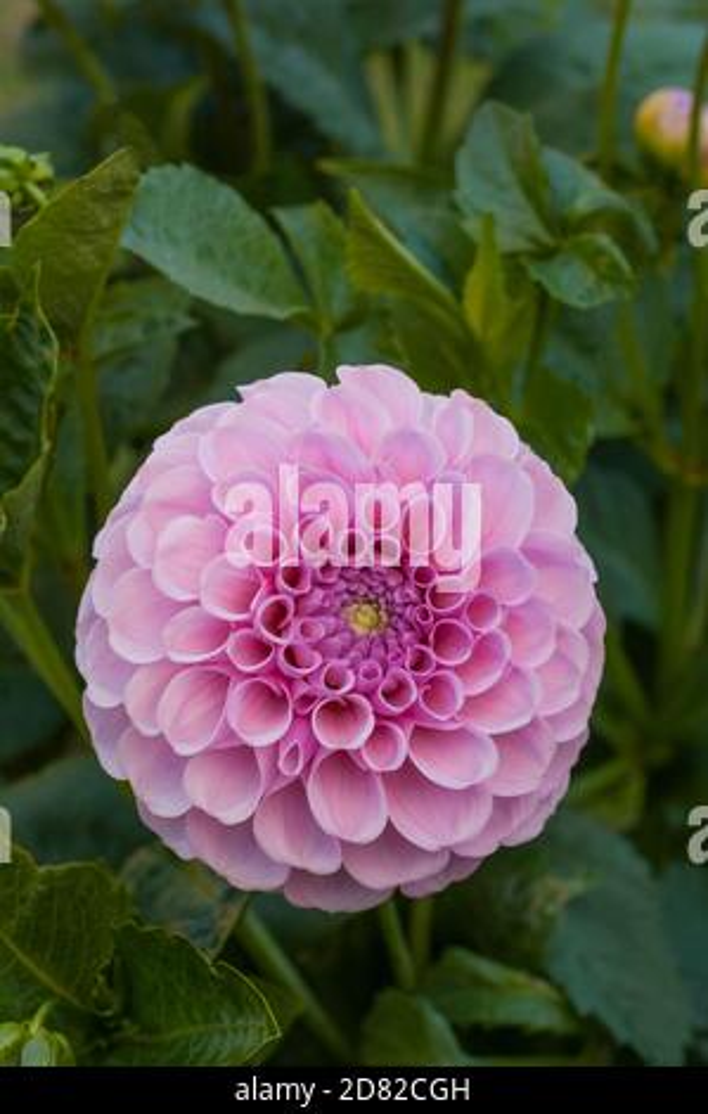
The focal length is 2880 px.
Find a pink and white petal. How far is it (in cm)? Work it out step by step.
Pixel: (434, 809)
Edge pixels: (387, 795), (484, 823)
Span in the image = sqrt((484 - 387)^2 + (823 - 795)^2) = 101 px
Real span: about 1.9 cm
Distance = focal length * real span / span in the image = 2880 * 1.9 / 101 = 54.2 cm
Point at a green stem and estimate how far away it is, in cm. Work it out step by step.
Pixel: (93, 434)
Edge pixels: (84, 344), (103, 520)
Span in the image = sqrt((103 - 84)^2 + (520 - 344)^2) = 177 px
Real span: about 3.9 cm
Distance = focal length * real span / span in the image = 2880 * 3.9 / 177 = 63.5 cm
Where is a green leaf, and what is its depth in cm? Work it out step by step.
Pixel: (607, 951)
Edge pixels: (578, 816), (654, 1063)
Span in the image = sqrt((654 - 578)^2 + (1063 - 816)^2) = 258 px
Real span: about 6.4 cm
Distance = focal length * real span / span in the image = 2880 * 6.4 / 258 = 71.4 cm
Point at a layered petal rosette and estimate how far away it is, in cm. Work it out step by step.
Pixel: (339, 645)
Edge pixels: (259, 385), (415, 892)
Span in the image = sqrt((415 - 259)^2 + (892 - 385)^2) = 530 px
Real span: about 9.9 cm
Distance = focal length * real span / span in the image = 2880 * 9.9 / 530 = 53.8 cm
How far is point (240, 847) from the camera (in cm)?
54.1
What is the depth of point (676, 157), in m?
0.728
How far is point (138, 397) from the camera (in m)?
0.712
